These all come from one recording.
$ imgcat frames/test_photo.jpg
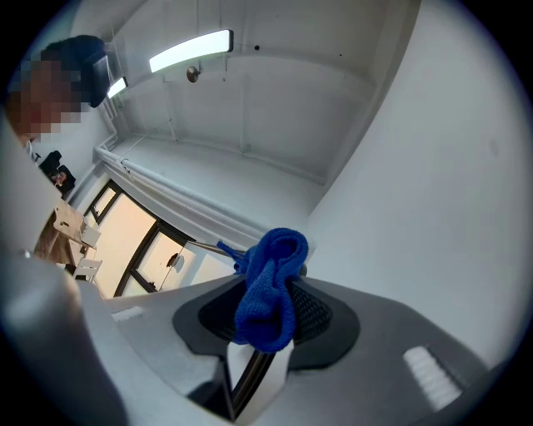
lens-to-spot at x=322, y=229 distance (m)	0.9
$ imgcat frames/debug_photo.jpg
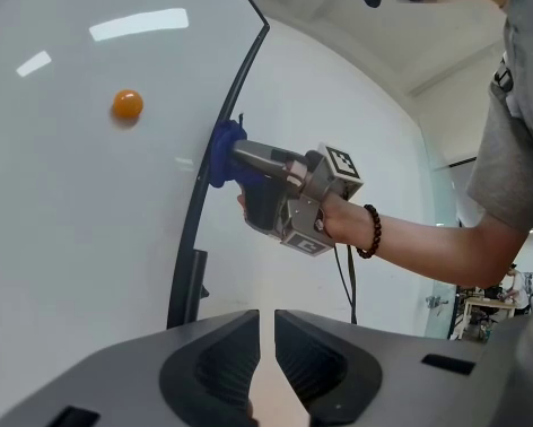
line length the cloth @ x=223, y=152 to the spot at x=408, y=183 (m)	1.2
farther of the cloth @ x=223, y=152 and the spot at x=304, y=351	cloth @ x=223, y=152
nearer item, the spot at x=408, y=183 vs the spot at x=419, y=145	spot at x=408, y=183
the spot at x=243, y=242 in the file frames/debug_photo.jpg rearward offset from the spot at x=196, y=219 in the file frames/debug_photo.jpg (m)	0.3
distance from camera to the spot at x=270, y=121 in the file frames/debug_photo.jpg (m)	0.6
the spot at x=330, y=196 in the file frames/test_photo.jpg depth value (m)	1.0
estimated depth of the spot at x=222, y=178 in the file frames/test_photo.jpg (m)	1.6
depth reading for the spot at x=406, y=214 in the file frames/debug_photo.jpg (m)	0.9
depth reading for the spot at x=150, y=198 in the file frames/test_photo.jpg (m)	1.5
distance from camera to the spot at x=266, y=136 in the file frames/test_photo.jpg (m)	1.6
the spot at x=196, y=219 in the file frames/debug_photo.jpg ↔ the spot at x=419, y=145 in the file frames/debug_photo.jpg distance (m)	1.8
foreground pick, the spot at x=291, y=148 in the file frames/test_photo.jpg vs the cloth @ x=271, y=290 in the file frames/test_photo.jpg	cloth @ x=271, y=290 in the file frames/test_photo.jpg
